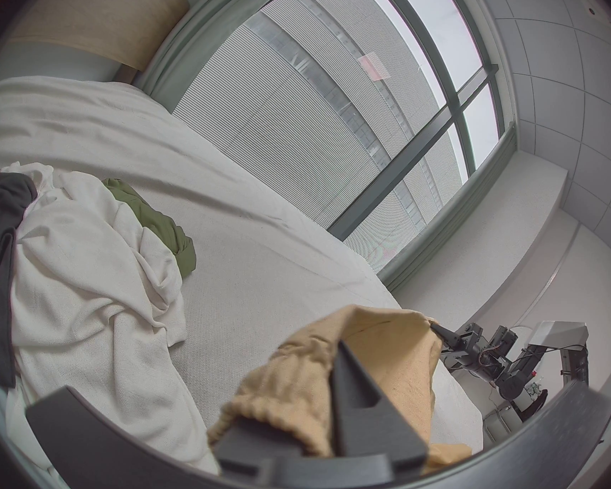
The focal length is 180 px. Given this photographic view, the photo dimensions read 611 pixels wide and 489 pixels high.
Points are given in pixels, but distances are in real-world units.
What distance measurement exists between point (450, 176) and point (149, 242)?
7.137 ft

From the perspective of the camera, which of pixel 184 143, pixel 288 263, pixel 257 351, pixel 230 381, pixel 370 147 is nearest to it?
pixel 230 381

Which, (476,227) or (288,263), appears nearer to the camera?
(288,263)

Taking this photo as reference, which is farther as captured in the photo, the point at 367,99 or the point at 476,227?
the point at 476,227

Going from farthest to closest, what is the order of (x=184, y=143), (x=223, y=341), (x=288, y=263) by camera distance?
(x=184, y=143) > (x=288, y=263) > (x=223, y=341)

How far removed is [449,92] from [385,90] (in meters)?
0.735

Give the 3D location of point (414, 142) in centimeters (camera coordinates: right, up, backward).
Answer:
(87.0, 81.9, -120.9)

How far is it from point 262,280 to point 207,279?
104 millimetres

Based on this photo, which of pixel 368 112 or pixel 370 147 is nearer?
pixel 368 112

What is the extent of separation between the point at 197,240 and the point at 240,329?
149mm

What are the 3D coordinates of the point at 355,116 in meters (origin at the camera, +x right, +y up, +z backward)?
(0.323, 0.853, -1.038)

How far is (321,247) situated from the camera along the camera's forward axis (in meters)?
0.772

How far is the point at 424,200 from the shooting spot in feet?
4.900

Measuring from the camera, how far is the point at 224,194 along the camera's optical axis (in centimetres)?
45.0

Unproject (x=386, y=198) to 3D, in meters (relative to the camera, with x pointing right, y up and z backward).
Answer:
(0.650, 0.372, -1.368)

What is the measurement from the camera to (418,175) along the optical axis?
1332 mm

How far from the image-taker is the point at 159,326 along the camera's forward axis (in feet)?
0.377

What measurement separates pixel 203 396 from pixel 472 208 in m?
2.536

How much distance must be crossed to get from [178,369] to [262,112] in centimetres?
114.3

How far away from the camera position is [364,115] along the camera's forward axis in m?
1.048

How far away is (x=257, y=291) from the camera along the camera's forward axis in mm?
282

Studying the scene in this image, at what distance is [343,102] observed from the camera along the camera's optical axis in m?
0.968

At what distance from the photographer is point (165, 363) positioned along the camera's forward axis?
0.331 ft
